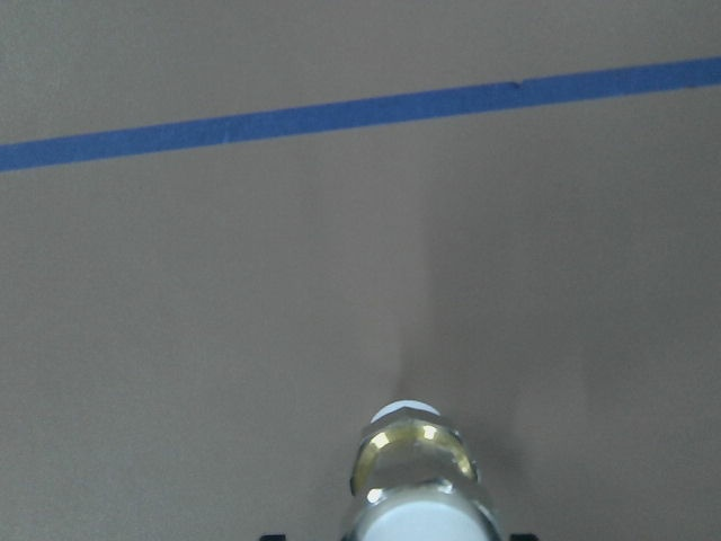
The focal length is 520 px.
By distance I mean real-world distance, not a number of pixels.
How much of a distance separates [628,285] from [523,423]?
0.217 ft

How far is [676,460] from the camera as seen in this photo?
20.4 centimetres

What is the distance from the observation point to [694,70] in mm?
191

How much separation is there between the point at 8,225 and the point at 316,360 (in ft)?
0.43

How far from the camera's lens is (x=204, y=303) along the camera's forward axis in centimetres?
20.5

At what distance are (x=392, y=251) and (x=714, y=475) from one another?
15.4 cm

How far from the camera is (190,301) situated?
206 millimetres

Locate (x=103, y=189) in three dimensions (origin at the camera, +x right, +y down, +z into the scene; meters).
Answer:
(-0.100, -0.032, 0.203)

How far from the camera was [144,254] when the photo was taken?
0.20 metres

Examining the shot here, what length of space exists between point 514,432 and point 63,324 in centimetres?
18.4

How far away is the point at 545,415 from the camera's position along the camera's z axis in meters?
0.20

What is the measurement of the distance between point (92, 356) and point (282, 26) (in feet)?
0.49

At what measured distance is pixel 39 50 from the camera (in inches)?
7.86

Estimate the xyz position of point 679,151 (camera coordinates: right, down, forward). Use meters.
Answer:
(0.119, -0.045, 0.194)

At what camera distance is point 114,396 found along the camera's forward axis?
210 millimetres

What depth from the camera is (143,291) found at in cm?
20.6

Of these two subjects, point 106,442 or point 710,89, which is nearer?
point 710,89

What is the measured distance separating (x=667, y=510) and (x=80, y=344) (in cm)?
24.2

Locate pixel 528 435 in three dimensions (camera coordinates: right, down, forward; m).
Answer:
(0.066, 0.064, 0.205)
